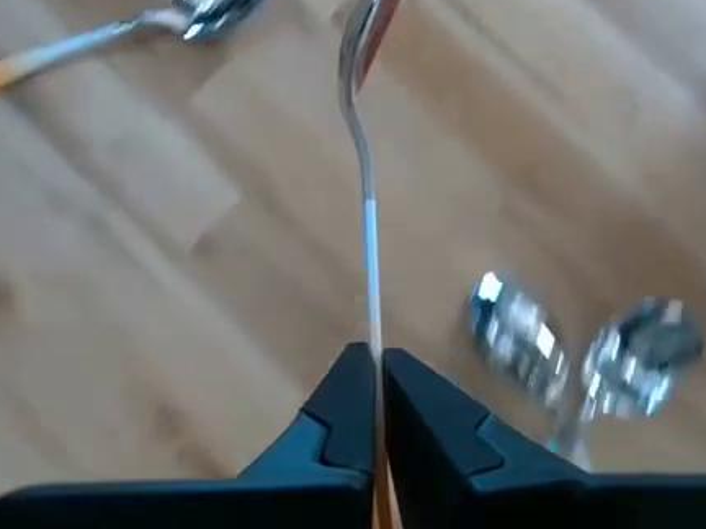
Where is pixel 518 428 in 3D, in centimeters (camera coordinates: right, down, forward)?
(7.1, 7.1, 22.8)

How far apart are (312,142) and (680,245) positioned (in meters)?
0.17

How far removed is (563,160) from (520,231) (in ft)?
0.13

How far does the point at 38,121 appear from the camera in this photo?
241mm

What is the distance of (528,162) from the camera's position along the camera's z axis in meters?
0.24

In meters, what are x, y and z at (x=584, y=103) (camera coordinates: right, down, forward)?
(0.106, -0.074, 0.247)

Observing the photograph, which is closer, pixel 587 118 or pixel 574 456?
pixel 574 456

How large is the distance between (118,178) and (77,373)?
89mm

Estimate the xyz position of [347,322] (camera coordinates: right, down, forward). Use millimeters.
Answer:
(-3, 26, 232)

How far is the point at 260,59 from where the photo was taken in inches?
9.73

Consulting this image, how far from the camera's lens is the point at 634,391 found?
226mm

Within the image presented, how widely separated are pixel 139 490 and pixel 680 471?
0.848ft

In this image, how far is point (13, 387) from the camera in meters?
0.23

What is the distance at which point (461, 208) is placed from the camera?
0.787 ft

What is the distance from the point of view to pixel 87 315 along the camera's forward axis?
230mm

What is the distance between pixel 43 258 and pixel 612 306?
0.833 ft

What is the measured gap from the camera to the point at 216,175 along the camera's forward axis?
0.24 m

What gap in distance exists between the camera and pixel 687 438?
229mm

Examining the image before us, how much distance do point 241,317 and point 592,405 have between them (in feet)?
0.52

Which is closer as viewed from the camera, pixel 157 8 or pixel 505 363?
pixel 505 363
